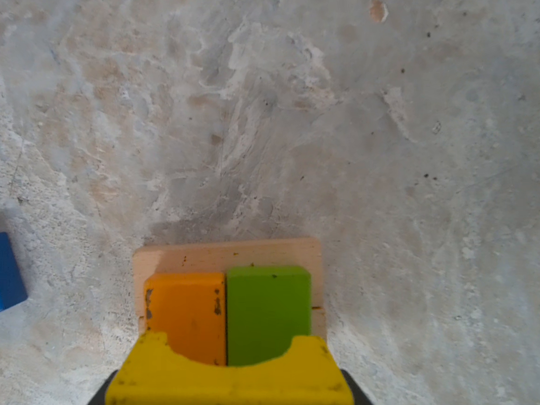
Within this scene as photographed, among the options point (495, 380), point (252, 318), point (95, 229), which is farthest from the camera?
point (495, 380)

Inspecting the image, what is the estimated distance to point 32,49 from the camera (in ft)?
0.41

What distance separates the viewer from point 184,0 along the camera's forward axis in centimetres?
13.5

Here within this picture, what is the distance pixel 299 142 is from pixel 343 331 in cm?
8.0

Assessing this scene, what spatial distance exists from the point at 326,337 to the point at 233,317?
1.69 inches

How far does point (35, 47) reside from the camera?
0.13 meters

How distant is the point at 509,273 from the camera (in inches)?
5.99

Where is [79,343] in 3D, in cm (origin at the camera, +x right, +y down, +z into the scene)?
(-8.5, 5.9, 12.9)

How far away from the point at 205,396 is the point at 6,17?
16.4 centimetres

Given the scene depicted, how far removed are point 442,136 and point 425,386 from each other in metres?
0.10

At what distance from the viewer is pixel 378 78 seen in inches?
5.71

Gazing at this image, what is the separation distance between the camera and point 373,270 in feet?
0.47

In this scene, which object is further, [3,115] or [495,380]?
[495,380]

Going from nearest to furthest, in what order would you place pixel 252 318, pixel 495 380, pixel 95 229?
1. pixel 252 318
2. pixel 95 229
3. pixel 495 380

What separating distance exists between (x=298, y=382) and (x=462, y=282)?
105 millimetres

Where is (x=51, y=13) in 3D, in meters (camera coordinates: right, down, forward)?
(-0.096, -0.077, 0.127)

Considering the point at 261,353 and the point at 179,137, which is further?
the point at 179,137

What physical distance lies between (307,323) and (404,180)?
0.247 feet

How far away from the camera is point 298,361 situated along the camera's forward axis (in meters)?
0.09

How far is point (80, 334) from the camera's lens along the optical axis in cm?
12.9

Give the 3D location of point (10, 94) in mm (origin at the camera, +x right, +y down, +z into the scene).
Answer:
(-114, -44, 125)

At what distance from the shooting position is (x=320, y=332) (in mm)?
127

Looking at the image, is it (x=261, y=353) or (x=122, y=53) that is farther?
(x=122, y=53)
